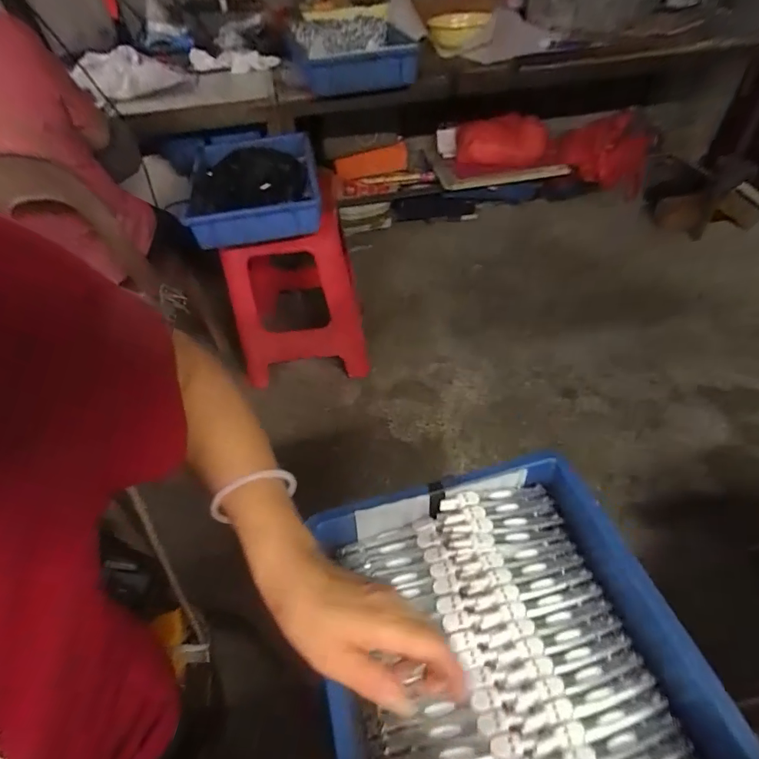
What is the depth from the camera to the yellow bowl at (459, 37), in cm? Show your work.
Edge pixels: (426, 25), (492, 16)
True size across the line of sight ≈ 19.8 cm
Size in the image = √((492 - 426)² + (25 - 16)²) = 67 px
Focal length ≈ 450 px
Distance from the camera = focal length · true size / size in the image = 450 · 19.8 / 67 = 133.0 cm
